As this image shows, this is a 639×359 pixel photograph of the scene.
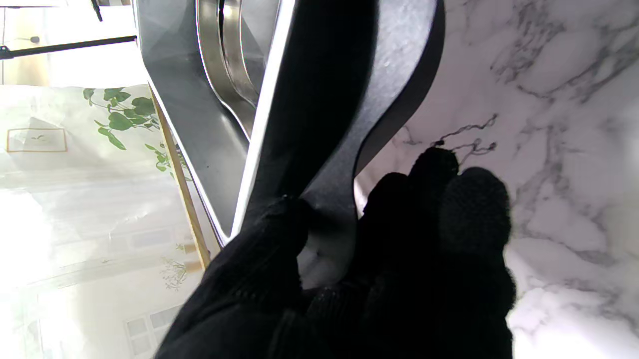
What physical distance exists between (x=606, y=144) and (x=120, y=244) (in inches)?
35.27

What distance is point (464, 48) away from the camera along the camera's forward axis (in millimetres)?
178

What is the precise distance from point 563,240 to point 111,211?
3.035ft

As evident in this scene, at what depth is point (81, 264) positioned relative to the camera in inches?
25.59

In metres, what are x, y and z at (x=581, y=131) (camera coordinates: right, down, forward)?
(0.140, -0.031, 0.140)

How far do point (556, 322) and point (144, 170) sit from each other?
997mm

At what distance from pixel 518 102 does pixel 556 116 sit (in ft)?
0.07

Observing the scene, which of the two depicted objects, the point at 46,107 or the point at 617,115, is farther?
the point at 46,107

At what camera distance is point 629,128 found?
12.4 centimetres

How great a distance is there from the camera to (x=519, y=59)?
154 mm

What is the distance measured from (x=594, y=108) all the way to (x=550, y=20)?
0.05 meters

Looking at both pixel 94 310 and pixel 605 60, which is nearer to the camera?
pixel 605 60

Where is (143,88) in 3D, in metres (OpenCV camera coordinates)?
(-0.619, -0.371, 0.983)

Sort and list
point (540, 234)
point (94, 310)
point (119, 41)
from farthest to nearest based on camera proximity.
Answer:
point (119, 41) > point (94, 310) > point (540, 234)

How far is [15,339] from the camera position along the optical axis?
0.53 m

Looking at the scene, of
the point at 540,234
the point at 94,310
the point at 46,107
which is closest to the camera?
the point at 540,234

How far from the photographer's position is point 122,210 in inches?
30.34

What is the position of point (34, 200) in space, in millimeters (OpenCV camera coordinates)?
(-713, 24, 686)

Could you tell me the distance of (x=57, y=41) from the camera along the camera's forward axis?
2.07 metres

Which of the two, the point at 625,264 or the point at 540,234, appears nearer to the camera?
the point at 625,264

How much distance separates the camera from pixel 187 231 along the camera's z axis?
0.84 meters

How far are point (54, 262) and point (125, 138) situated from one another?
1.383ft

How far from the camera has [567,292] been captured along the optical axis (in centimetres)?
16.4
